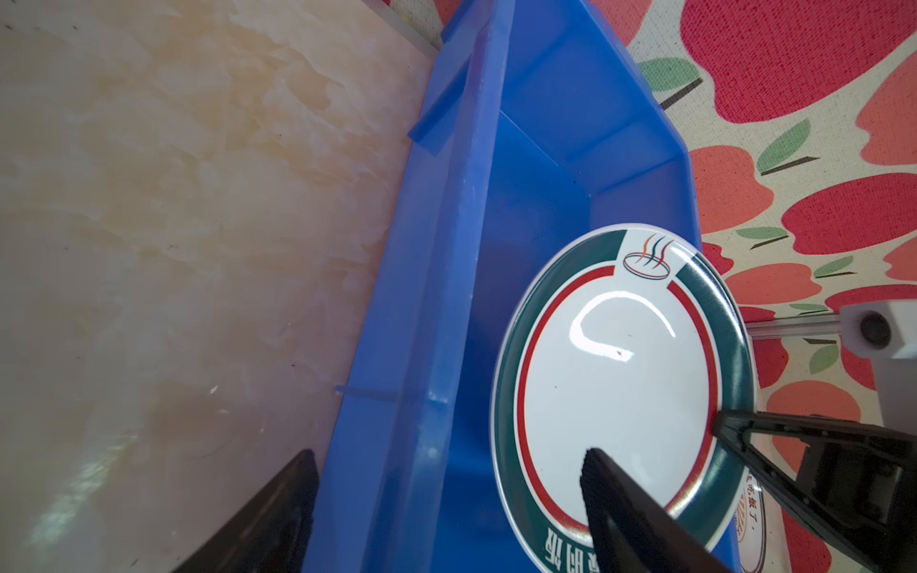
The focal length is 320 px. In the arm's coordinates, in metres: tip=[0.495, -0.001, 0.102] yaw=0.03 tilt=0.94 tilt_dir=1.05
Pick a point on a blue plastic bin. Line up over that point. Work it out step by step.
Blue plastic bin: at (549, 152)
Spot straight below the gripper: (345, 432)
Error right in the image ~ 0.183 m
Error up in the image ~ 0.230 m
Image right, in the arm's axes = (cos(yaw), sin(yaw)) = (cos(0.03), sin(0.03)) = (1.000, 0.030)
Image up, in the arm's axes = (-sin(yaw), cos(yaw)) = (-0.030, 1.000)
Move = error right * image right + error up * image up = 0.183 * (1.000, 0.030) + 0.230 * (-0.030, 1.000) = (0.176, 0.235) m
New position = tip + move = (0.495, -0.001) + (0.176, 0.235) = (0.671, 0.234) m
Distance to move = sqrt(0.176**2 + 0.235**2) = 0.294 m
Lined up before moving (within 0.02 m)? 0.294 >= 0.02, so no
